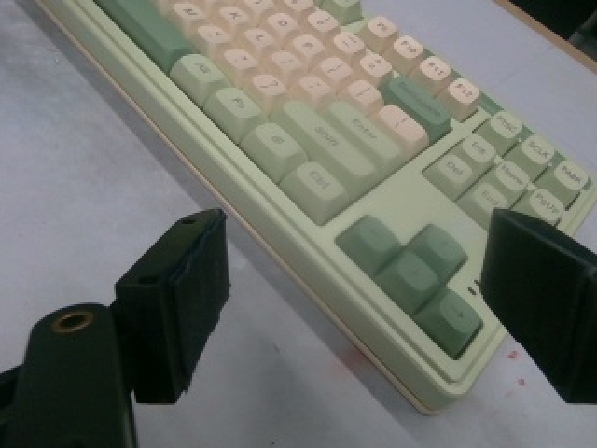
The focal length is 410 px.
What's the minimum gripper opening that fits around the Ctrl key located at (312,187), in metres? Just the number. 0.022
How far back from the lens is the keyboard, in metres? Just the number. 0.165
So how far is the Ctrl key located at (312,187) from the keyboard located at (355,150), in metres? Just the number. 0.028
